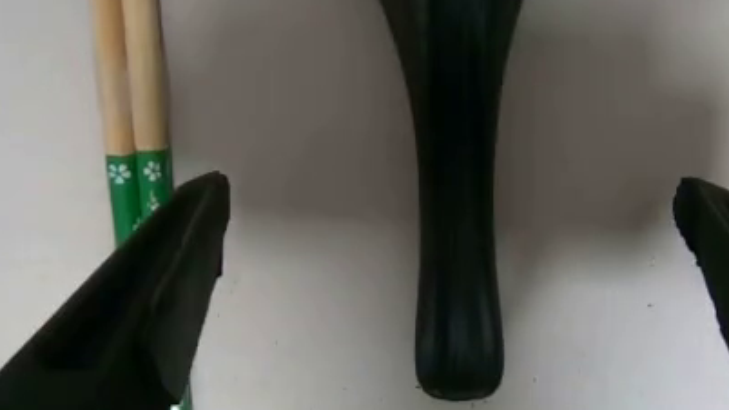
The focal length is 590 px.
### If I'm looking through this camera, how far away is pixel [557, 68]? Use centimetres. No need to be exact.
14

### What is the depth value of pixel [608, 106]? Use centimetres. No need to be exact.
15

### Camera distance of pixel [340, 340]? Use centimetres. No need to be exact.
17

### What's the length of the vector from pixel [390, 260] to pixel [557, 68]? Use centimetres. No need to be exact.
7

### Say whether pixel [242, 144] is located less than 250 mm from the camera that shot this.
Yes.

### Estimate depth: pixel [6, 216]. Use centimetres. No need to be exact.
16

